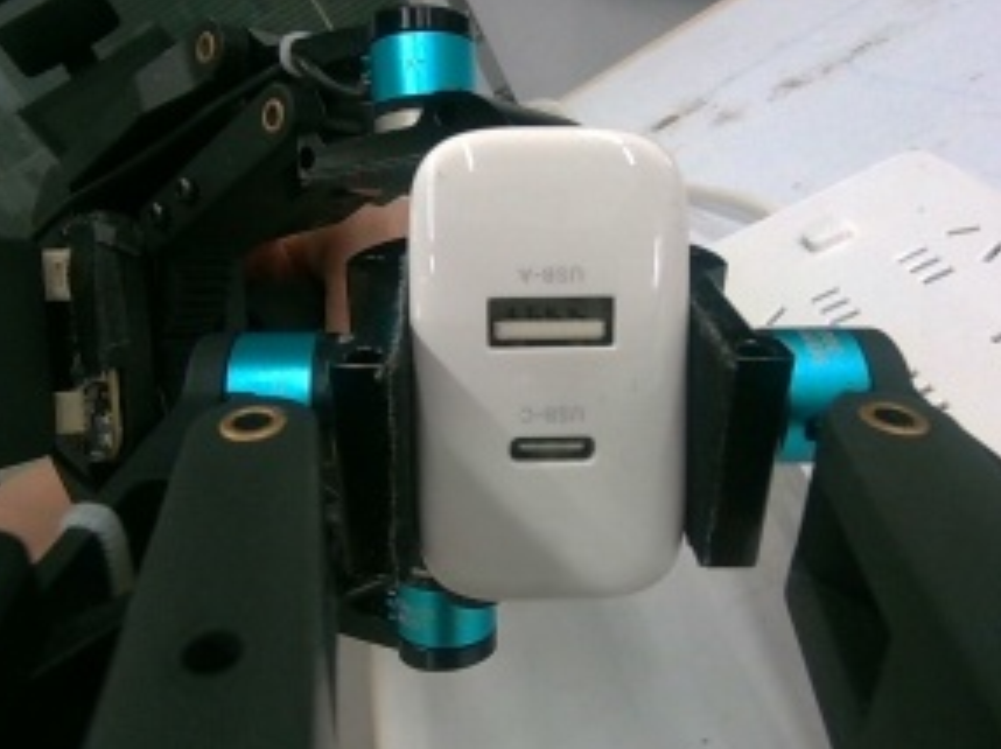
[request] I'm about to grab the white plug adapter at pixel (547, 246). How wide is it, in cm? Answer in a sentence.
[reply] The width of the white plug adapter at pixel (547, 246) is 3.3 cm.
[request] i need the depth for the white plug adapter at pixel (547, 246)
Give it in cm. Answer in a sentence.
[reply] The white plug adapter at pixel (547, 246) is at a depth of 9.0 cm.
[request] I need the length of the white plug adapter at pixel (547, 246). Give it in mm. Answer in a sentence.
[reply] The span of the white plug adapter at pixel (547, 246) along its longest direction is 57 mm.
